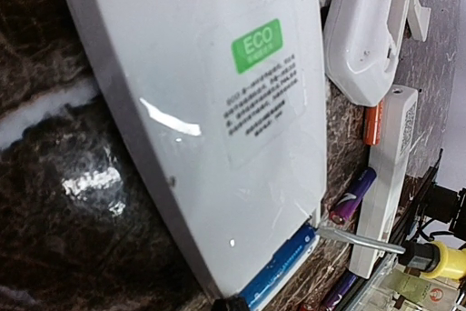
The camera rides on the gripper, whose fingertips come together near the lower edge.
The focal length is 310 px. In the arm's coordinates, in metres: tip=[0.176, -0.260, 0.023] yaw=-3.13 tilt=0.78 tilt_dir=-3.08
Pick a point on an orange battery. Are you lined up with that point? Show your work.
Orange battery: at (372, 121)
Spot straight below the gripper: (203, 290)
Error right in the picture ≈ 0.114 m
Error up in the picture ≈ 0.037 m
Picture right, in the arm's axes = (cos(yaw), sin(yaw)) = (cos(-3.13), sin(-3.13)) = (-1.000, -0.012)
Picture up, in the arm's axes = (-sin(yaw), cos(yaw)) = (0.012, -1.000)
Move = error right × picture right + error up × picture up = 0.114 × (-1.000, -0.012) + 0.037 × (0.012, -1.000) = (-0.114, -0.038) m
Target = tip + move = (0.176, -0.260) + (-0.114, -0.038) = (0.062, -0.298) m
Distance to move = √((-0.114)² + (-0.038)²) = 0.120 m
Lined up (within 0.02 m)? 0.120 ≥ 0.02, so no
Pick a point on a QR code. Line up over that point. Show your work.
QR code: at (409, 118)
Spot straight below the gripper: (203, 290)
Error right in the picture ≈ 0.141 m
Error up in the picture ≈ 0.036 m
Picture right, in the arm's axes = (cos(yaw), sin(yaw)) = (cos(-3.13), sin(-3.13)) = (-1.000, -0.012)
Picture up, in the arm's axes = (-sin(yaw), cos(yaw)) = (0.012, -1.000)
Move = error right × picture right + error up × picture up = 0.141 × (-1.000, -0.012) + 0.036 × (0.012, -1.000) = (-0.141, -0.038) m
Target = tip + move = (0.176, -0.260) + (-0.141, -0.038) = (0.035, -0.298) m
Distance to move = √((-0.141)² + (-0.038)²) = 0.146 m
Already lined up (within 0.02 m)? 0.146 ≥ 0.02, so no
